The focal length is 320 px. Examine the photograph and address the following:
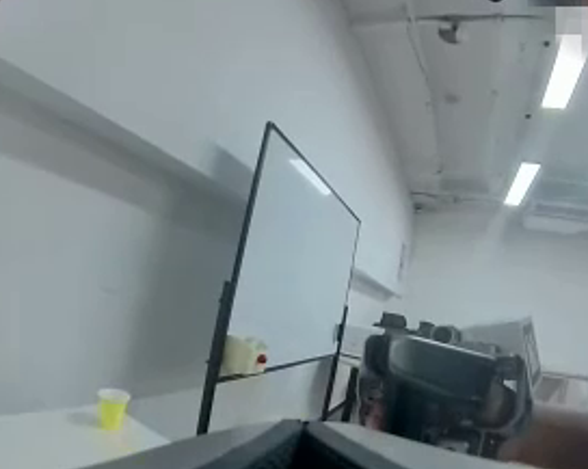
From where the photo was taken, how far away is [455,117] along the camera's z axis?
3270 mm

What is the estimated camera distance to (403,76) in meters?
2.681

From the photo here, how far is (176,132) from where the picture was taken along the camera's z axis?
0.943 m

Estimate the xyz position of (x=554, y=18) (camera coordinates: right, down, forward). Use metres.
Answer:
(1.644, -1.431, 1.568)

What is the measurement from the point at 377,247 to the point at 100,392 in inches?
119.56

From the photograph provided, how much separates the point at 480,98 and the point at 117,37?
3233mm

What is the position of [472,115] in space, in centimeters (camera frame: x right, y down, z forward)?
(188.3, -129.8, 315.3)

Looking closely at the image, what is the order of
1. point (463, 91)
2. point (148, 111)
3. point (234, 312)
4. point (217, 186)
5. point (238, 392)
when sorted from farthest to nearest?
1. point (463, 91)
2. point (238, 392)
3. point (217, 186)
4. point (234, 312)
5. point (148, 111)

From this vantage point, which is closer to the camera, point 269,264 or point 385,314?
point 269,264

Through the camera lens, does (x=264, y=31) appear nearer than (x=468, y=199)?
Yes

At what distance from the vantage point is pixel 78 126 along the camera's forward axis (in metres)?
0.800

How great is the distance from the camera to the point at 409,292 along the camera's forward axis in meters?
4.869

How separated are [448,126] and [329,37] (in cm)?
214.9

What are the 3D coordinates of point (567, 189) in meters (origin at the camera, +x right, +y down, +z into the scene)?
(3.811, -0.715, 3.776)

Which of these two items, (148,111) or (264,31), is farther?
(264,31)

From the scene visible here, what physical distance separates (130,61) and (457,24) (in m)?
1.982

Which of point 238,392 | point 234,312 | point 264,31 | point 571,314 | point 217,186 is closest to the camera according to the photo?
point 234,312

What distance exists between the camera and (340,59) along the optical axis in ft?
6.832

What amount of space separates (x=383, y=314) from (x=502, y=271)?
2.155 metres

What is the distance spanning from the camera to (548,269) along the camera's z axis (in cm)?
416.1

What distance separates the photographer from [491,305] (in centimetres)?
435.1

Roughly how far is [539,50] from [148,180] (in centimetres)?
297.8

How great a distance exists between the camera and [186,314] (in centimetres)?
123.1
